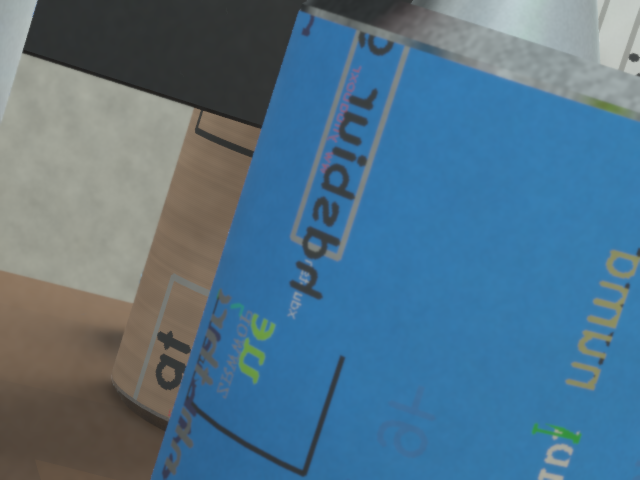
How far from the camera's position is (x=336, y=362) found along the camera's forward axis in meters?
0.206

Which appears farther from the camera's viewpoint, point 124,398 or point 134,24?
point 124,398

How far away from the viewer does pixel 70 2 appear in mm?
402

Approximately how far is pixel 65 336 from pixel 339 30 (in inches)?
12.97

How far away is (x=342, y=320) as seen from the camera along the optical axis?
206 millimetres

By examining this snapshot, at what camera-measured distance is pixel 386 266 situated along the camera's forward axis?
0.204 meters

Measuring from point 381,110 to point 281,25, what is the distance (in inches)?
8.00

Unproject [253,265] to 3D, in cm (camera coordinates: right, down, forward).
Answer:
(-0.8, 0.3, 21.8)

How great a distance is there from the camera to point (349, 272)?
20.6 cm

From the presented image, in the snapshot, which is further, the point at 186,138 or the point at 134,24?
the point at 186,138

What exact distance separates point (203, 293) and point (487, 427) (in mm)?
249

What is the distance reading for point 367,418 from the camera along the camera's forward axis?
0.205 meters

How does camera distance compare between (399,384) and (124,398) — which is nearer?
(399,384)

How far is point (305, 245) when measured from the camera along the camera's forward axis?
210 mm

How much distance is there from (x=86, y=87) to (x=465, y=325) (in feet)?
11.909

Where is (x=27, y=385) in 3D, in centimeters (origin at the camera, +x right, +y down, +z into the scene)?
(-7.8, 3.9, 45.7)

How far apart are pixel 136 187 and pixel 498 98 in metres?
3.615

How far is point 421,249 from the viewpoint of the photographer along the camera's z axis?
0.664 feet

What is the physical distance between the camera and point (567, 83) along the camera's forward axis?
0.199 metres

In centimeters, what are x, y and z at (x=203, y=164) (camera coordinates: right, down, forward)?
(-3.1, -2.0, 45.2)

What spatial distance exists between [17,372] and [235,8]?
0.127 m

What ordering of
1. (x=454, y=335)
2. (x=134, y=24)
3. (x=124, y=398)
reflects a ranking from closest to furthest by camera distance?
(x=454, y=335) → (x=134, y=24) → (x=124, y=398)

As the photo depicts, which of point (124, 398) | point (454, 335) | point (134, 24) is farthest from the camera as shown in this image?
point (124, 398)
